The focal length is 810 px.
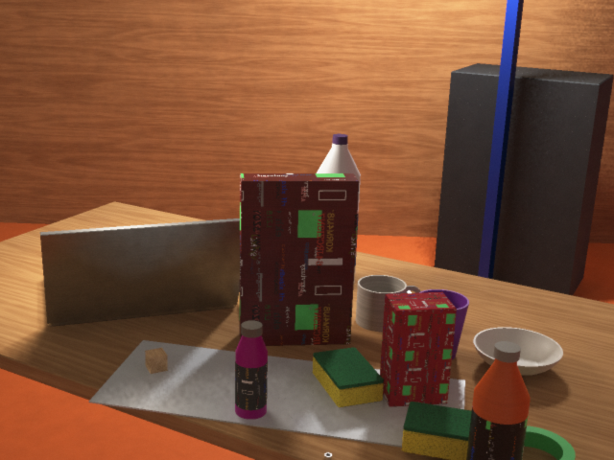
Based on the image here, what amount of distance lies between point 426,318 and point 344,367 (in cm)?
16.1

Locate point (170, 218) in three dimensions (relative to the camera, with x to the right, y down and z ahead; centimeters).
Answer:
(-35.2, -3.1, 207.4)

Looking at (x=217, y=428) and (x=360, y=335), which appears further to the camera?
(x=360, y=335)

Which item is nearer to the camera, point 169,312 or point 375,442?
point 375,442

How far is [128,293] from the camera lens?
4.746 ft

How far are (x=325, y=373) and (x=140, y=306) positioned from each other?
0.412 meters

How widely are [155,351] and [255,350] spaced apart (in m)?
0.236

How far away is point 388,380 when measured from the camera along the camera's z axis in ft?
4.014

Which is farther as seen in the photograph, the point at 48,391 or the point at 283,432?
the point at 48,391

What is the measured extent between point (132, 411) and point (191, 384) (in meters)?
0.099

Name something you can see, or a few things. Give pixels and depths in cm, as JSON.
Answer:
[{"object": "bottle", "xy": [500, 409], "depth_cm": 95.1}, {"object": "mug", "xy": [375, 301], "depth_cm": 145.6}, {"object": "sponge", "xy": [436, 431], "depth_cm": 108.7}, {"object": "box", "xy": [416, 348], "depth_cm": 119.5}]

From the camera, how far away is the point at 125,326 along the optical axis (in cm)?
145.9

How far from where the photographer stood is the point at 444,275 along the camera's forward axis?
5.744 ft

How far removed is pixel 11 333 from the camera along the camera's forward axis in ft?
4.649

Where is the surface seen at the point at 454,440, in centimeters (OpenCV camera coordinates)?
(19.6, 28.1, 108.3)

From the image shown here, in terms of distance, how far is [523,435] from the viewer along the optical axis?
97.4cm

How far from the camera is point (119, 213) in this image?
2099 millimetres

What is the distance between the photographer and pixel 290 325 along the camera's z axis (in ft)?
4.577
